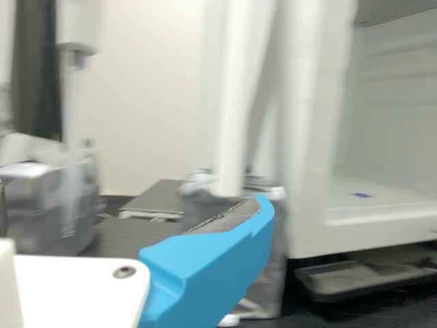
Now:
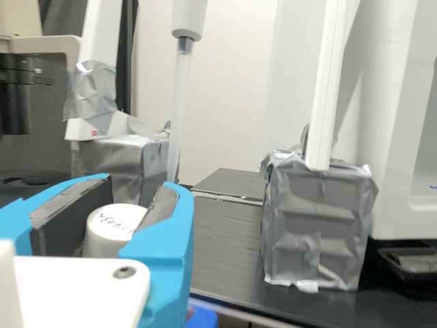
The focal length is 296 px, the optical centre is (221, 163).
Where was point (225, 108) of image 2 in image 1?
[169, 114]
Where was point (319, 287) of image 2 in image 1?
[241, 318]
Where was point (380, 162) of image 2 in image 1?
[294, 180]
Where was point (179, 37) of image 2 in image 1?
[71, 51]
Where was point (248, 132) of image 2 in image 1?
[194, 137]
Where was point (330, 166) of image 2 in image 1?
[243, 188]
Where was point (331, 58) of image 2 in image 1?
[233, 76]
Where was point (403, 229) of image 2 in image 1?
[322, 246]
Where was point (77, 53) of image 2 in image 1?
out of view
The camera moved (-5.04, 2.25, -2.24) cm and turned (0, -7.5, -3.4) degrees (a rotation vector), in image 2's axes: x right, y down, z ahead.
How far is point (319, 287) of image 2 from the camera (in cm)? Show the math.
Match in image 1: (241, 318)
Lens distortion: small
Corrected for the turn = (241, 318) rotated by (0, 7.5, 3.4) degrees = (271, 323)
Shift in x = 271 - 319 = -48 px
Pixels from centre = 271 - 221 = 50 px
Depth = (focal length * move right - pixels from centre * move ahead) / shift = (296 * (-5.04) - 50 * (-2.24)) / (-48) = (-1491.84 - (-112)) / (-48) = -1379.84 / (-48) = 28.7 cm
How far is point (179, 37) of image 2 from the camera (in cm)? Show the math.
Match in image 1: (71, 51)
Lens distortion: small
Corrected for the turn = (71, 51) rotated by (0, 7.5, 3.4) degrees = (123, 50)
Shift in x = 123 - 179 = -56 px
Pixels from centre = 123 - 221 = -98 px
Depth = (focal length * move right - pixels from centre * move ahead) / shift = (296 * (-5.04) - (-98) * (-2.24)) / (-56) = (-1491.84 - 219.52) / (-56) = -1711.36 / (-56) = 30.6 cm
